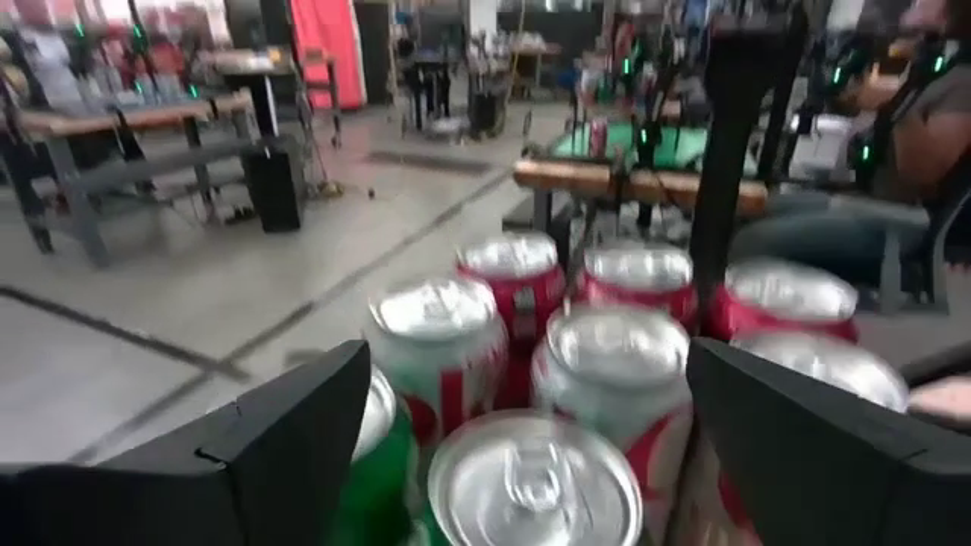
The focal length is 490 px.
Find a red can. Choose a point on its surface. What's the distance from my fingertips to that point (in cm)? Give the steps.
Where the fingertips would meet: at (534, 363), depth ≈ 11.0 cm
Red can: at (634, 275), depth ≈ 24.6 cm
Forward = object depth - fingertip depth = 24.6 - 11.0 = 13.6 cm
Right of the fingertips ≈ 6.3 cm
Down from the fingertips ≈ -2.0 cm
Total distance = √(forward² + right² + down²) = √(13.6² + 6.3² + (-2.0)²) = 15.1 cm
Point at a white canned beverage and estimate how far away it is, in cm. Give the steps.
Location: (531, 478)
Edges: (430, 478), (634, 478)
Size in pixels = 634 - 430 = 204 px
Physical size ≈ 5.6 cm
Depth = focal length × physical size / size in pixels = 490 × 5.6 / 204 = 13.5 cm
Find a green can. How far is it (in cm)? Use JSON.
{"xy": [380, 495], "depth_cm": 14.5}
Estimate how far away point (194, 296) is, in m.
2.594
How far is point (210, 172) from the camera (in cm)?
369.9
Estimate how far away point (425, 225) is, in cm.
361.8
